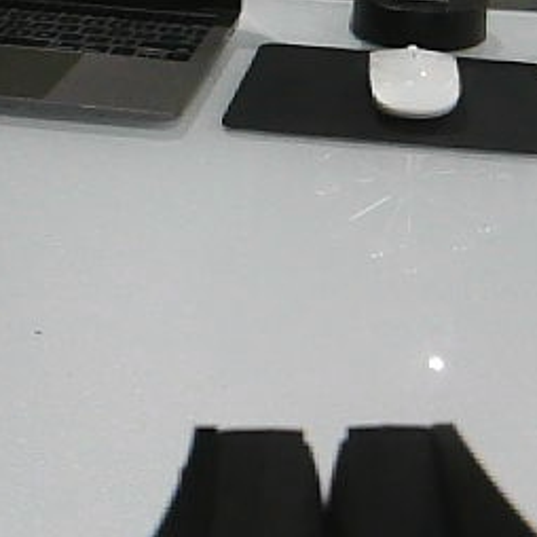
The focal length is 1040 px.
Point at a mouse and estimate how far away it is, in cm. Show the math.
Location: (415, 81)
Edges: (371, 81), (457, 81)
Apparent span = 457 - 371 = 86 px
Actual span: about 5.5 cm
Depth = focal length * actual span / apparent span = 1040 * 5.5 / 86 = 66.5 cm
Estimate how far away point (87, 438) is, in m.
0.380
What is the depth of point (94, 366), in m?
0.418
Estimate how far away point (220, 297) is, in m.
0.468
